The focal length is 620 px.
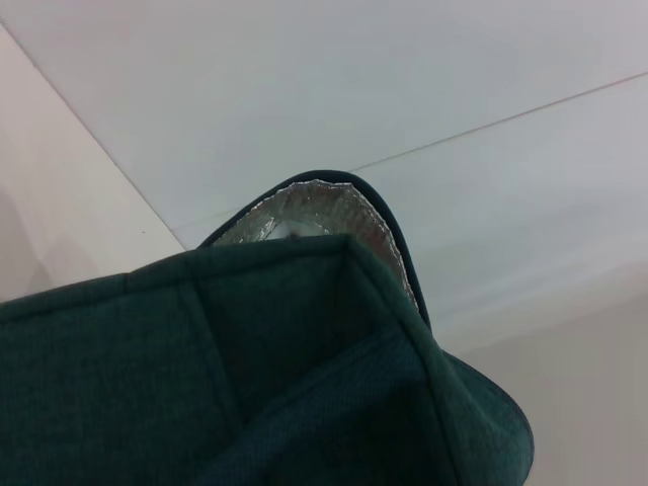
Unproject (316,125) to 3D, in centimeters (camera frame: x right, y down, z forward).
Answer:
(-0.1, -11.1, 56.5)

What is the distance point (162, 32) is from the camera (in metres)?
0.438

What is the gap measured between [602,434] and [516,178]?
79.2cm

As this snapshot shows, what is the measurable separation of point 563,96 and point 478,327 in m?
0.711

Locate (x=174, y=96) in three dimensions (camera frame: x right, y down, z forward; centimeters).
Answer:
(-11.4, -11.9, 49.4)

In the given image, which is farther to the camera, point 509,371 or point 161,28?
point 509,371

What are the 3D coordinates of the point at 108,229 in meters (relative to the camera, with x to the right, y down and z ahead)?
(-0.165, -0.013, 0.492)

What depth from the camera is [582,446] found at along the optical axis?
1.277 metres

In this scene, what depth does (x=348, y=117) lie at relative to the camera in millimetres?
566

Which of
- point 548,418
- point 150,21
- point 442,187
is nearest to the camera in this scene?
point 150,21

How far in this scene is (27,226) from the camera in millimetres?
353

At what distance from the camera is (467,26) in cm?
49.9

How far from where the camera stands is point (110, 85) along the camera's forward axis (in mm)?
469

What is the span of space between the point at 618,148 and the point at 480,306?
0.464 metres

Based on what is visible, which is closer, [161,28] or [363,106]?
[161,28]

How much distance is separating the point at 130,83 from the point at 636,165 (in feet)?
2.048

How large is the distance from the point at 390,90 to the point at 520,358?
0.924 metres

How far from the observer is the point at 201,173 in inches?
23.34

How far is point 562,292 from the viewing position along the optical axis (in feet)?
3.820

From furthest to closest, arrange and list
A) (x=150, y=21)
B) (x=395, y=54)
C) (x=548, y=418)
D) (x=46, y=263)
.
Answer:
1. (x=548, y=418)
2. (x=395, y=54)
3. (x=150, y=21)
4. (x=46, y=263)

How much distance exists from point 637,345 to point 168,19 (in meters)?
1.205

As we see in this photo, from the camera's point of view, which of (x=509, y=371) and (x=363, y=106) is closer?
(x=363, y=106)

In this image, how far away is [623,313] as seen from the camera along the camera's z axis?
1.293 metres
